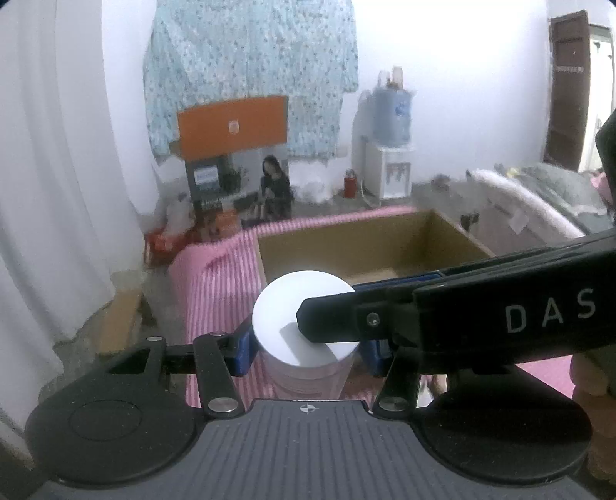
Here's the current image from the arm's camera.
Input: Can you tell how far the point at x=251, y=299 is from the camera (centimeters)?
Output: About 44.9 centimeters
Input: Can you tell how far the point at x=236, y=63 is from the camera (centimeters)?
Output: About 139.7 centimeters
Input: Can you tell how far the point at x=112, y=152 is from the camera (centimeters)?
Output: About 100.9 centimeters
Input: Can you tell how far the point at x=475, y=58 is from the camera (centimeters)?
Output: About 160.8 centimeters
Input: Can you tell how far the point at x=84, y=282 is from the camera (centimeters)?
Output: About 97.9 centimeters
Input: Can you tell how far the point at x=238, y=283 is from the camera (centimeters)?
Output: About 48.0 centimeters
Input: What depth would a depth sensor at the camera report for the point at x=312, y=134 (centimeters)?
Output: About 175.4 centimeters
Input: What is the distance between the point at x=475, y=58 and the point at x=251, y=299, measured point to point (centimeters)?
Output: About 244.7 centimeters
